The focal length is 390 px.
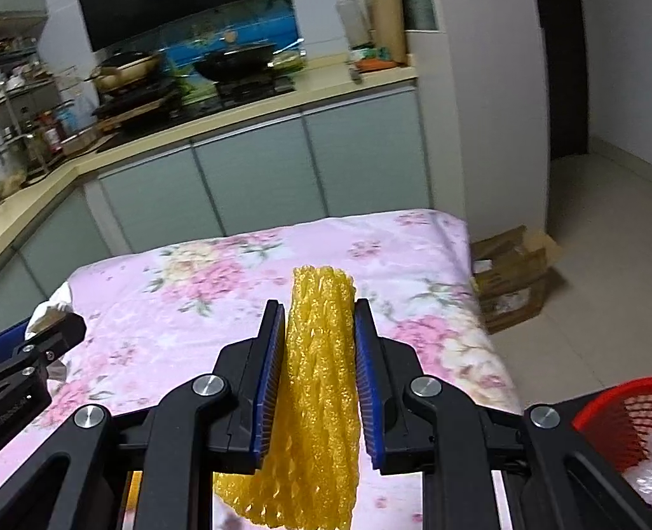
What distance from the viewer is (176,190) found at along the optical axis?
121.9 centimetres

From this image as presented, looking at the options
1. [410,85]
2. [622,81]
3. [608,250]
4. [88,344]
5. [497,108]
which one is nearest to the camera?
[88,344]

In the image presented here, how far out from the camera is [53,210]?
96.7 centimetres

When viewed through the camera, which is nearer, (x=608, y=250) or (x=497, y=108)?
(x=497, y=108)

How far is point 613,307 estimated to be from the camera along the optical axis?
3.596ft

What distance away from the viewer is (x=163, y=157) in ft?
3.78

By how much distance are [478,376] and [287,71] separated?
153.0cm

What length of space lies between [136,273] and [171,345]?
19.6cm

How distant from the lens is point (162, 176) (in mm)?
1185

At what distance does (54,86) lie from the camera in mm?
1346

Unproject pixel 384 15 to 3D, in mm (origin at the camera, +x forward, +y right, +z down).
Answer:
(1102, 201, -822)

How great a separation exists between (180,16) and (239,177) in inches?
30.30

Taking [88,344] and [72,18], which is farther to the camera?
[72,18]

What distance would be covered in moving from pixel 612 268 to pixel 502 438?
158.9 centimetres

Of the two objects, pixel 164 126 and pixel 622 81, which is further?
pixel 622 81

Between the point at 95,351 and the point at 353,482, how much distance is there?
0.49 meters

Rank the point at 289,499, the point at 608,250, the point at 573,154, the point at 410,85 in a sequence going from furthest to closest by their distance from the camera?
the point at 573,154 → the point at 608,250 → the point at 410,85 → the point at 289,499

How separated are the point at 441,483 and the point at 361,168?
4.198ft

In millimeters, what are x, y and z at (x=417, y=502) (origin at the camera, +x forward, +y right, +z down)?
(245, 67, 177)

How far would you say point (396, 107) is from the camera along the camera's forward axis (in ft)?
3.86

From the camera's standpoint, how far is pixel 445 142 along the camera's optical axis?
43.06 inches

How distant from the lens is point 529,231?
1191 mm

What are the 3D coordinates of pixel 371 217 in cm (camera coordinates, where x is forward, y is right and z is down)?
(59.5, 7.0, -7.3)
